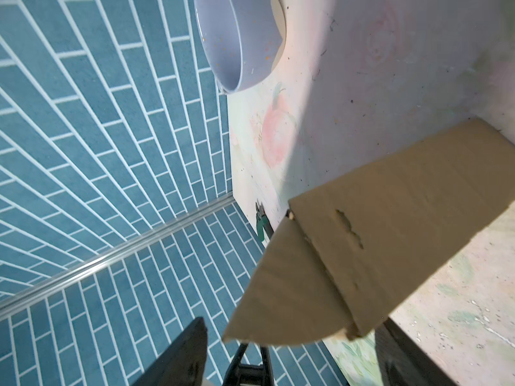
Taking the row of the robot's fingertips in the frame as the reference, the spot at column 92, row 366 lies below it.
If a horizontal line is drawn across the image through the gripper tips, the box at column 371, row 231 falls above it.
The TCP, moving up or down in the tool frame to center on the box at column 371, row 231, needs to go 35 mm up.
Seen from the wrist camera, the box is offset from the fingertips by 36 mm to the right.
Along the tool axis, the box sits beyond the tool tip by 16 mm.
